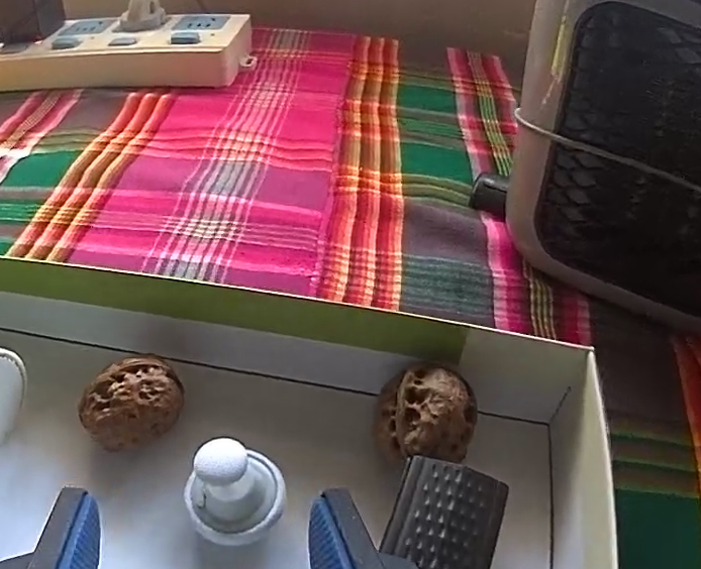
Is the surface at (537, 483) at less than 40cm from the camera?
(a) No
(b) Yes
=> (b)
In this photo, does the surface at (166, 74) lie less than 10cm from the point the shot was taken from?
(a) No
(b) Yes
=> (a)
Estimate the distance from the camera to the surface at (196, 437).
(a) 11cm
(b) 17cm
=> (b)
If I'm looking through this camera, how far away is the surface at (188, 16)?
(a) 84cm
(b) 39cm
=> (b)
Roughly how far is the surface at (188, 16) from the surface at (16, 499) in the actual scene?
(a) 35cm
(b) 24cm
(c) 17cm
=> (a)
Which has more distance from the camera: the surface at (16, 499) or the surface at (608, 244)?
(a) the surface at (608, 244)
(b) the surface at (16, 499)
=> (a)
